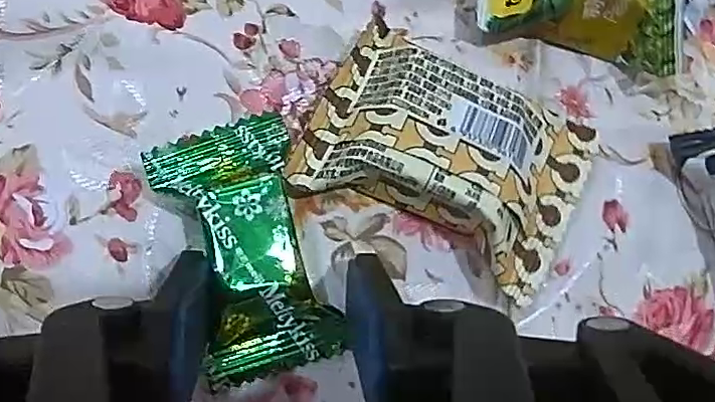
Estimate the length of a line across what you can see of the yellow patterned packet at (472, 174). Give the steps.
True span ≈ 7.0 cm
Opposite edges: (322, 94), (566, 224)
Apparent span = sqrt((566 - 322)^2 + (224 - 94)^2) = 276 px
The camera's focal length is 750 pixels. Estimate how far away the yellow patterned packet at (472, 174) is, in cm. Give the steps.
Depth = focal length * true span / apparent span = 750 * 7.0 / 276 = 19.0 cm
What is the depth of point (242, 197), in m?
0.170
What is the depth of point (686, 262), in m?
0.190
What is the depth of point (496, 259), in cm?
17.1
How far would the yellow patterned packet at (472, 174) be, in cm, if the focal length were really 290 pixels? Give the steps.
Depth = focal length * true span / apparent span = 290 * 7.0 / 276 = 7.4 cm
